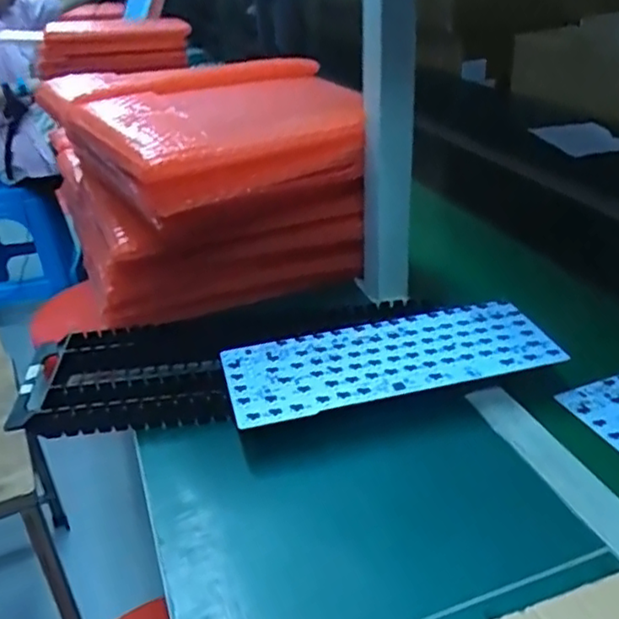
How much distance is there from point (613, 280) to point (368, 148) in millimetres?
1294

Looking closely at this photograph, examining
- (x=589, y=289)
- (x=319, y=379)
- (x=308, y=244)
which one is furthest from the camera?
(x=589, y=289)

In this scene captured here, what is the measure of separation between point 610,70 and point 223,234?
66.83 inches

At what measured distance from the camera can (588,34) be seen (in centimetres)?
188.6

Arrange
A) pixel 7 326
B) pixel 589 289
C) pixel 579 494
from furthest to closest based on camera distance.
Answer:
pixel 7 326, pixel 589 289, pixel 579 494

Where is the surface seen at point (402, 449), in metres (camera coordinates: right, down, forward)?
(0.079, 0.119, 0.553)

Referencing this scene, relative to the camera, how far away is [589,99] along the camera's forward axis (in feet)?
6.482

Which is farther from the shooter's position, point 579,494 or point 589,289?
point 589,289

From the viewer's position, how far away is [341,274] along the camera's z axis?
81.3cm

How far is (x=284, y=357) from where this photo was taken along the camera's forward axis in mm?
633

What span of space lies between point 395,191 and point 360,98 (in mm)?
108

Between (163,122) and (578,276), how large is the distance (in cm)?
142.4

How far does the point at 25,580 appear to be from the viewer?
4.222ft

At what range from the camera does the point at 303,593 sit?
1.640ft

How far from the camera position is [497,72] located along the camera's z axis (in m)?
1.946

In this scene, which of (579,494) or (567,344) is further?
(567,344)

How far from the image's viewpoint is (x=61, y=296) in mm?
2226

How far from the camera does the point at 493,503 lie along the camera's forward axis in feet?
1.712

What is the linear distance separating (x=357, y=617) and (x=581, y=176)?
103.8cm

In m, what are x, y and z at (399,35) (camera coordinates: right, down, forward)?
(0.089, -0.272, 0.649)

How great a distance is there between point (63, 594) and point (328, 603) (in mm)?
715

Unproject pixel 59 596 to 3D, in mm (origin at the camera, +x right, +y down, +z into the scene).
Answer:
(-397, 456, 1038)

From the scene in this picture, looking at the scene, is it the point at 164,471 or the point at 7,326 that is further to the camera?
the point at 7,326
